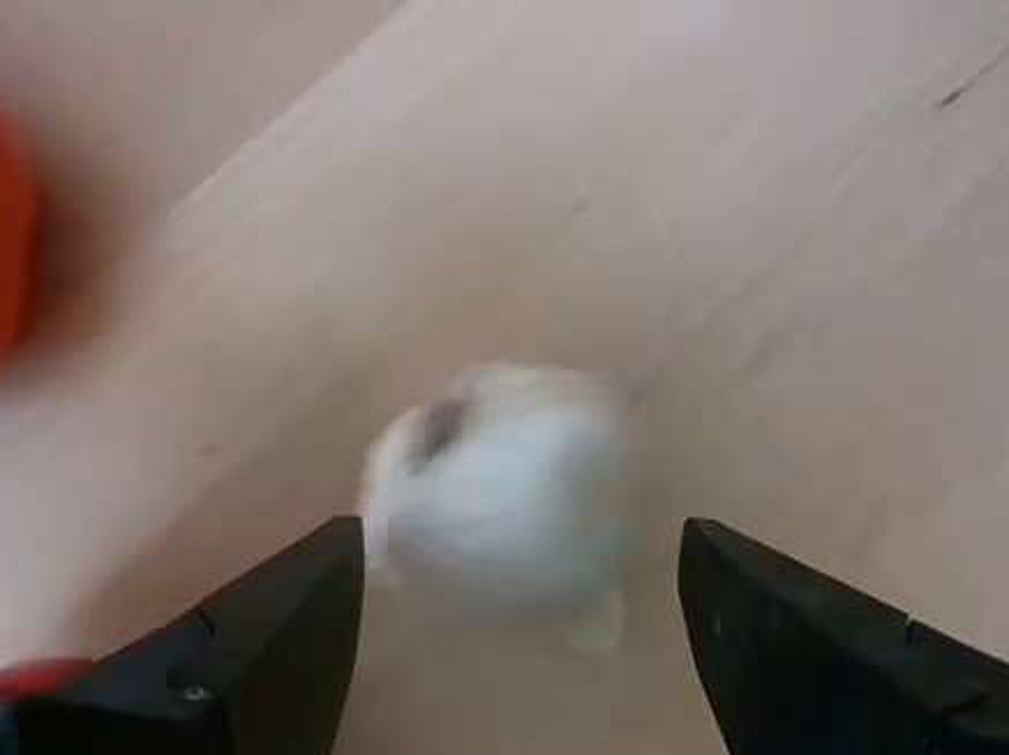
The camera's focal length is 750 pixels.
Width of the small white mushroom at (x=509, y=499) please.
The estimated width of the small white mushroom at (x=509, y=499) is 5.2cm.
